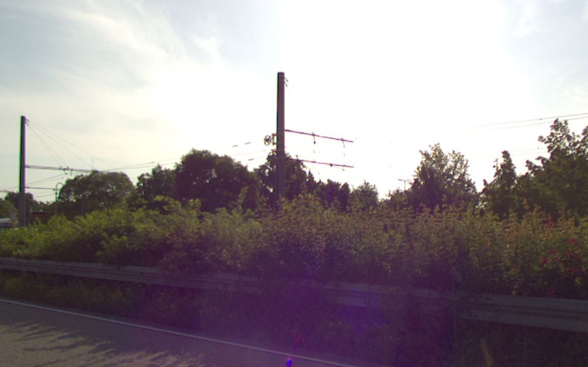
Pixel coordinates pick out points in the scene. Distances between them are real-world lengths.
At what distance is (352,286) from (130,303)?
14.8ft

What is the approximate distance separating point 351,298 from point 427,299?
1.03m

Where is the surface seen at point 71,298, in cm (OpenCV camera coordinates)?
(-411, 207, 1097)

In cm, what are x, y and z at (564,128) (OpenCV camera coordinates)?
(2412, -482, 5191)

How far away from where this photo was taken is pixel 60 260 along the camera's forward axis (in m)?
12.5

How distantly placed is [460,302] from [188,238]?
17.7 feet

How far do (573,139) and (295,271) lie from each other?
51725 mm

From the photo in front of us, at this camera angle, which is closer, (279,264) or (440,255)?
(440,255)

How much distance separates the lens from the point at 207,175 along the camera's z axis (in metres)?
52.0

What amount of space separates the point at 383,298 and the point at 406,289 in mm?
342

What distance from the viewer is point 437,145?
207ft

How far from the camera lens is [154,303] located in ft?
33.5

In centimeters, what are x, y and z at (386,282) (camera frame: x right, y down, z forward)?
(111, 115, 693)

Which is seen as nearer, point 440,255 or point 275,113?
point 440,255

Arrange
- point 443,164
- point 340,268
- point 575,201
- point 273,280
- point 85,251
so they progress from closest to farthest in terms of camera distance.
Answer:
point 340,268 → point 273,280 → point 85,251 → point 575,201 → point 443,164

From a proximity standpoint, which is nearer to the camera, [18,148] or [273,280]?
[273,280]

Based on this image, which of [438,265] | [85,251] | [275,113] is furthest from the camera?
[275,113]

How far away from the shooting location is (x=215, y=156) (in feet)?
176

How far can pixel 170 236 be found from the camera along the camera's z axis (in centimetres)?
1060

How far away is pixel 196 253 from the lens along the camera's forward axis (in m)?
9.41

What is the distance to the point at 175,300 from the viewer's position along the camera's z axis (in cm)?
944

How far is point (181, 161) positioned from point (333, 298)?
46293mm

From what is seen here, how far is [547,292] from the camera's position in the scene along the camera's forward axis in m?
5.79
